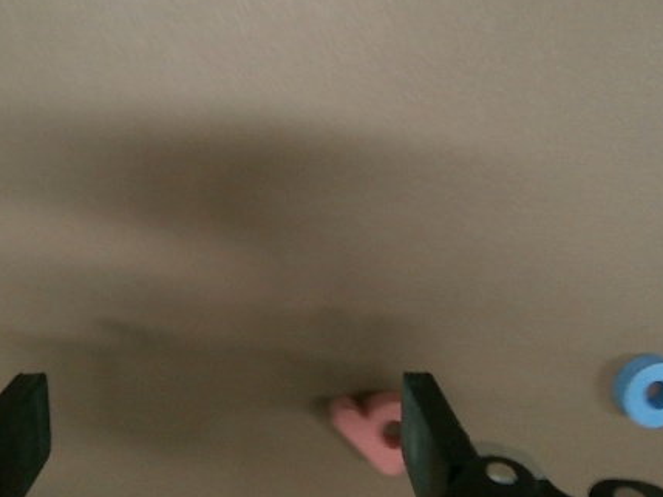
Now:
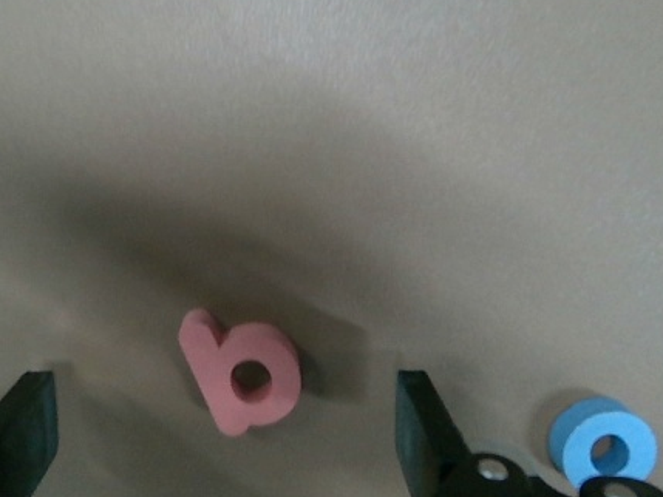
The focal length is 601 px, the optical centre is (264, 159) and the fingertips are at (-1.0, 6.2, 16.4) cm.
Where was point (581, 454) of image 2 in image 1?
[639, 396]
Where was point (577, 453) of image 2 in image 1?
[637, 399]
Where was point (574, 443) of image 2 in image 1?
[632, 393]
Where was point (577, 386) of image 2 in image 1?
[629, 342]
